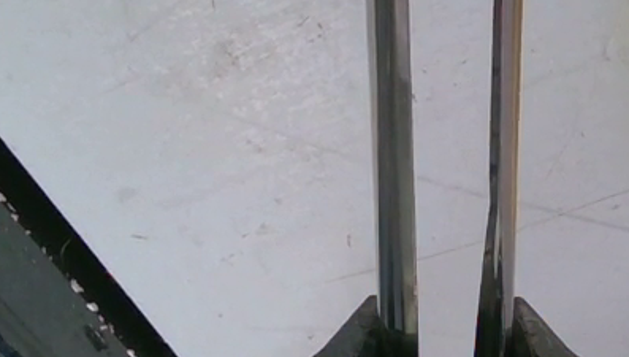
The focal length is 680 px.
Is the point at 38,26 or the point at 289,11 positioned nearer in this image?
the point at 289,11

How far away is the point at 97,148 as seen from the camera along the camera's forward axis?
308mm

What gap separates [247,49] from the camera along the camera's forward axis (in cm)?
27.3

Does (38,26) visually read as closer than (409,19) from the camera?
No

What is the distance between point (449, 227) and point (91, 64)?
158 millimetres

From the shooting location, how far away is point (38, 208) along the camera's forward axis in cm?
33.3

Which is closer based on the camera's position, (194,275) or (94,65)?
(94,65)

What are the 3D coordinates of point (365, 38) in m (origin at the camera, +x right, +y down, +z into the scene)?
(0.020, -0.052, 0.261)

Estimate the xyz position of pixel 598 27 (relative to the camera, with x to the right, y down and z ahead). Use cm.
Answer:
(10.5, -5.6, 24.2)

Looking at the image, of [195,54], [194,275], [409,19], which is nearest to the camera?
[409,19]

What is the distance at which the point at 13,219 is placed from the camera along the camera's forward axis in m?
0.332

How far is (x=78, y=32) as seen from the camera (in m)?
0.282

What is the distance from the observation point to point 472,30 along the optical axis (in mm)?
252

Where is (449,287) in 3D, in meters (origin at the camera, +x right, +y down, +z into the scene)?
(0.064, 0.052, 0.315)

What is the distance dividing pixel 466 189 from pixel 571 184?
0.045 meters

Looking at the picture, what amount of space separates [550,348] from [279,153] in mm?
203

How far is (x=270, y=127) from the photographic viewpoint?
0.946ft

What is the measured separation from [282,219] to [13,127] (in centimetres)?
11.4

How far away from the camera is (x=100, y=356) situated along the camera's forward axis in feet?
1.216

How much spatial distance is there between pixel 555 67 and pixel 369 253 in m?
0.118

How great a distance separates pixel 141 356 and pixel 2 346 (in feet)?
0.224

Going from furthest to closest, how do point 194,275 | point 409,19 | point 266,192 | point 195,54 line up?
point 194,275 → point 266,192 → point 195,54 → point 409,19

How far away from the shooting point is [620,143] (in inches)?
10.35
